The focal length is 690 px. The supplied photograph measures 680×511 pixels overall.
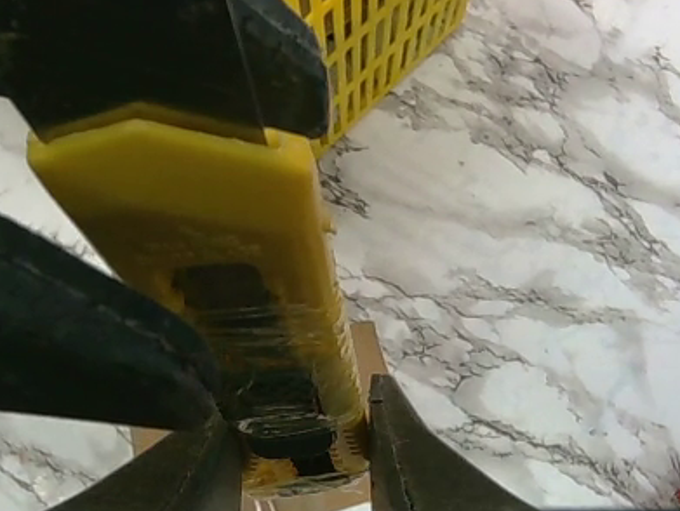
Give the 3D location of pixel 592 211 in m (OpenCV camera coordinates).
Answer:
(0.181, -0.031, 0.492)

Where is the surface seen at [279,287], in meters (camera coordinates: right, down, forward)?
(-0.007, 0.004, 0.074)

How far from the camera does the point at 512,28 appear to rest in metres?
0.56

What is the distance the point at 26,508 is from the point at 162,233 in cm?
46.7

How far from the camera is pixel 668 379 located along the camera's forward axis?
0.44m

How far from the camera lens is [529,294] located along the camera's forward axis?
0.47 meters

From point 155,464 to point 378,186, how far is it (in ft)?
1.42

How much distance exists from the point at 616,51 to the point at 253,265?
0.55 m

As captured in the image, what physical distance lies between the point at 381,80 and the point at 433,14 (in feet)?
0.20

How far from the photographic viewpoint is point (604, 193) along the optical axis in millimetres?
497

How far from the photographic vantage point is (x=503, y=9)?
1.860ft

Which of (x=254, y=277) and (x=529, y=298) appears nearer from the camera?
(x=254, y=277)

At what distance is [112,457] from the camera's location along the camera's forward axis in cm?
45.6

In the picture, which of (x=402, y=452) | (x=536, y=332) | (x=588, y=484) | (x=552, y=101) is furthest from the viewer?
(x=552, y=101)

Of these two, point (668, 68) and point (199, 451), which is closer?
point (199, 451)

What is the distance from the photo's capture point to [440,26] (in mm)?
523

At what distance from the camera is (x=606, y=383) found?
1.458 ft

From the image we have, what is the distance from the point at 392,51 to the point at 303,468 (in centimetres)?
39.9

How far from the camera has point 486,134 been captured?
0.52 metres

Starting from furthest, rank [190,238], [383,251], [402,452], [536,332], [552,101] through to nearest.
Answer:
[552,101]
[383,251]
[536,332]
[402,452]
[190,238]

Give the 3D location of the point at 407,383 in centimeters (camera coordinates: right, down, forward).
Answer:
(4.6, 8.6, 45.7)

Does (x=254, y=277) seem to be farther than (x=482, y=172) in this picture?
No

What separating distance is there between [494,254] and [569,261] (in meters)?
0.05
